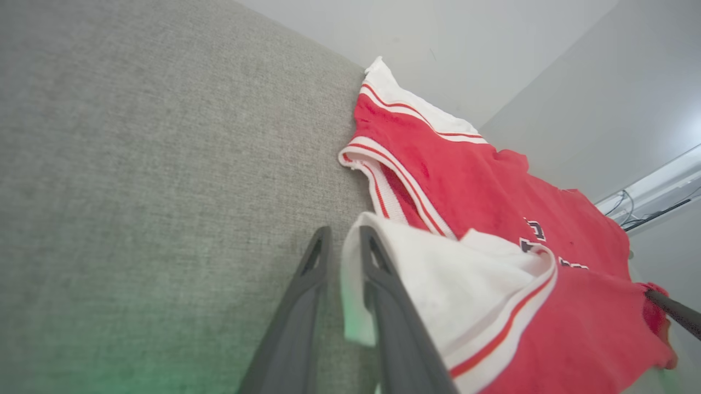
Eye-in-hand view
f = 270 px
Operator: Who's closer to the camera, point (255, 264) or point (310, 85)?
Robot: Point (255, 264).
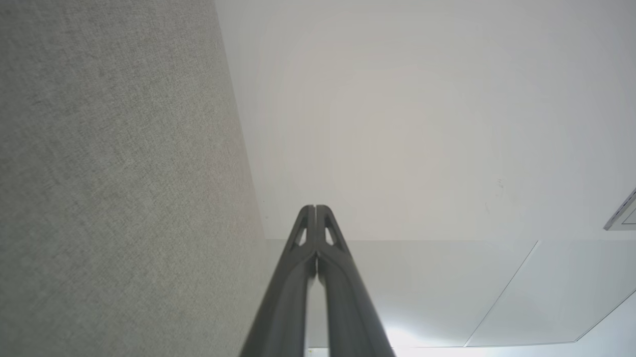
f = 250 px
Operator: Who's closer to the camera, point (190, 335) or point (221, 267)?
Robot: Point (190, 335).
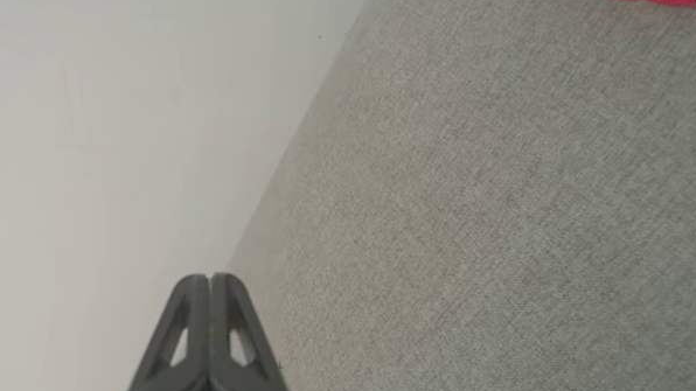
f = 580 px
Operator: Who's closer to the camera, point (689, 356) or point (359, 127)?
Robot: Point (689, 356).
